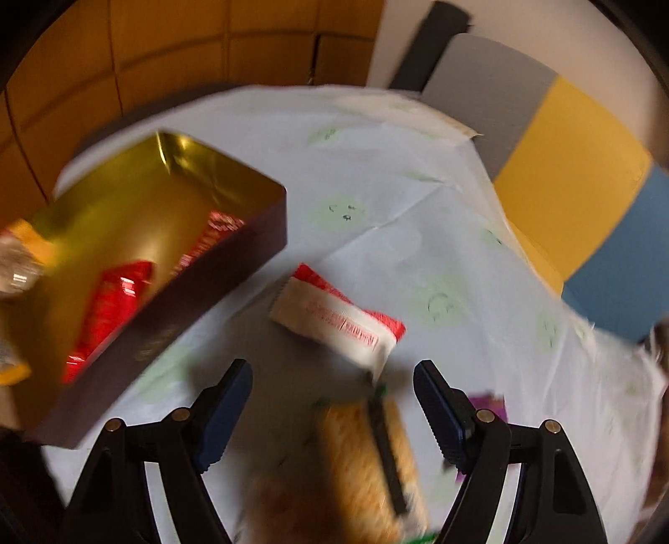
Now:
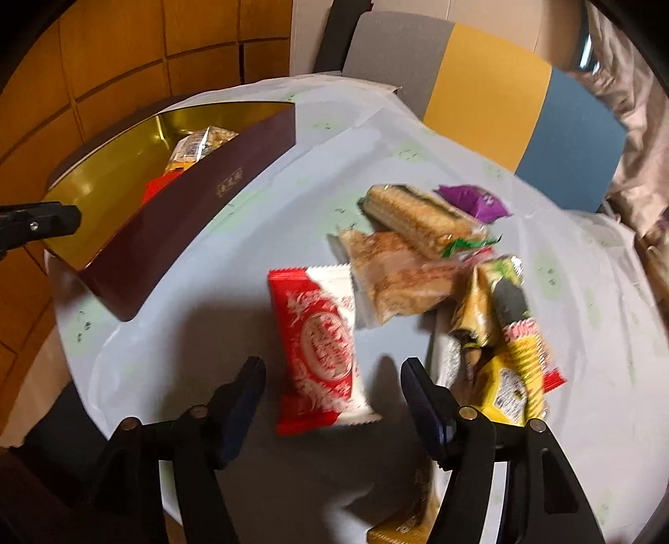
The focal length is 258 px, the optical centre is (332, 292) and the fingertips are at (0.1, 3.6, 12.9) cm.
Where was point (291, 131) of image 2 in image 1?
[281, 232]
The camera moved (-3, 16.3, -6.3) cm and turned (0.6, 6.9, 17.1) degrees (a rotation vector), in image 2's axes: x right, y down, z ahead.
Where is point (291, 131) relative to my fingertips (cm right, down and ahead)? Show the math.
In image 1: (281, 232)
Lens distortion: too large to triangulate
Depth by eye ≈ 25.0 cm
Right of the camera ≈ -4.6 cm
Down from the camera ≈ -18.4 cm
Offset = (right, down, depth) − fingertips = (-4.6, -18.4, 25.0) − (0.1, 3.6, 12.9) = (-4.7, -22.0, 12.1) cm
Between the fingers? no
